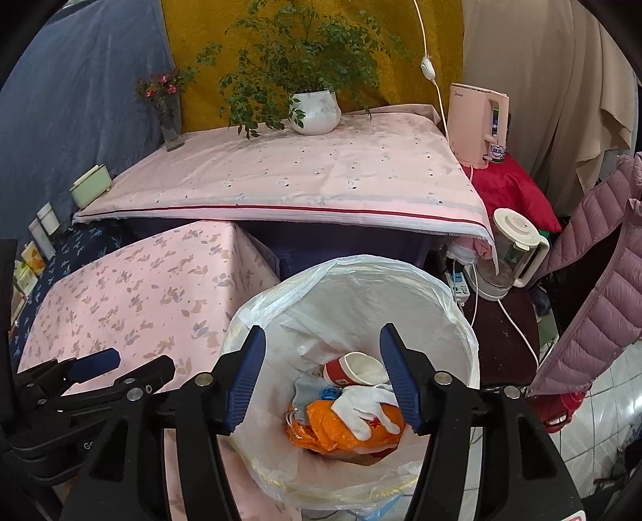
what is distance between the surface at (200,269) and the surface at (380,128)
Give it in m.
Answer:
Approx. 0.652 m
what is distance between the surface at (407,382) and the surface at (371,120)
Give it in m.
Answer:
Approx. 0.885 m
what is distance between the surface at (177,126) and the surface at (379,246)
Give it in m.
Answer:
Approx. 1.100 m
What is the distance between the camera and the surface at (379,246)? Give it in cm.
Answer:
Approx. 60.4 cm
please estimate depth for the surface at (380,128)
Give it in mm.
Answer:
Approx. 666 mm
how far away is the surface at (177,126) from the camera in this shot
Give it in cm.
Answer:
Approx. 90.7 cm
